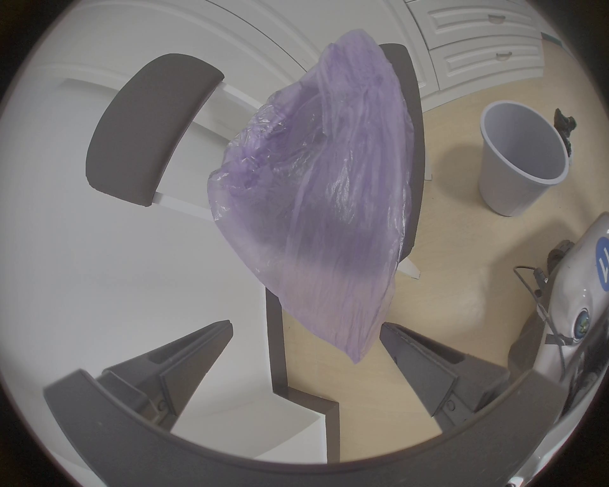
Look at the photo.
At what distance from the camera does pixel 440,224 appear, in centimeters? 41.0 centimeters
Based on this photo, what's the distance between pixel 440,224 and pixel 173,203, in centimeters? 70.9 centimeters
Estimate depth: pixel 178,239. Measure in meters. 0.534 meters
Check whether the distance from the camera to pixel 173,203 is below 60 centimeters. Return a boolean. true
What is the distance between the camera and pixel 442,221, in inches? 16.1 inches
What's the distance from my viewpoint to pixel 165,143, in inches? 9.3 inches
